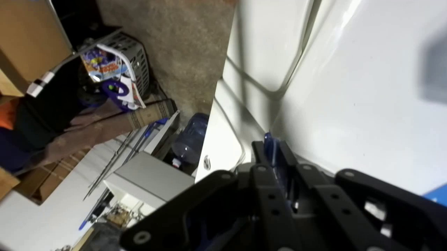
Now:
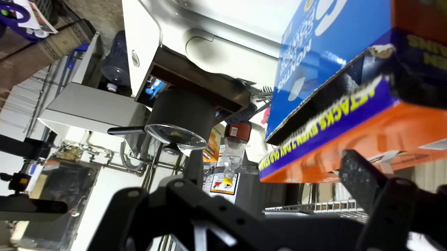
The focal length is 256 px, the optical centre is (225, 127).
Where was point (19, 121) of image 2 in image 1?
[88, 175]
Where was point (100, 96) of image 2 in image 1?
[163, 170]
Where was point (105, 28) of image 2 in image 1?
[185, 108]
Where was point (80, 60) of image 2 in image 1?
[157, 130]
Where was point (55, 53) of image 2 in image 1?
[138, 123]
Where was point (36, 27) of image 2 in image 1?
[131, 101]
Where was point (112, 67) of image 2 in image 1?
[182, 144]
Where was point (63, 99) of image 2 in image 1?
[130, 167]
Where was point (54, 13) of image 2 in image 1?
[148, 91]
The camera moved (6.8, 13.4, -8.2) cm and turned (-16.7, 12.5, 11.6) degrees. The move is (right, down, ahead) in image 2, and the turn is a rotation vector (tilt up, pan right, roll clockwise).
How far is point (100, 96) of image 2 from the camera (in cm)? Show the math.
In image 1: (163, 170)
Lens distortion: small
Corrected for the turn = (163, 170) rotated by (16.7, -12.5, -11.6) degrees = (104, 114)
Shift in y = 114 − 96 = 18 px
Pixels from centre = 114 − 127 = -13 px
Depth = (focal length × move down − pixels from centre × move ahead) ÷ shift = (256 × 13.4 − (-13) × (-8.2)) ÷ 18 = (3430.4 − 106.6) ÷ 18 = 3323.8 ÷ 18 = 184.7 cm
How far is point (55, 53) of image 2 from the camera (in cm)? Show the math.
In image 1: (138, 123)
Lens distortion: small
Corrected for the turn = (138, 123) rotated by (16.7, -12.5, -11.6) degrees = (57, 68)
Shift in y = 68 − 53 = 15 px
Pixels from centre = 68 − 127 = -59 px
Depth = (focal length × move down − pixels from centre × move ahead) ÷ shift = (256 × 13.4 − (-59) × (-8.2)) ÷ 15 = (3430.4 − 483.8) ÷ 15 = 2946.6 ÷ 15 = 196.4 cm
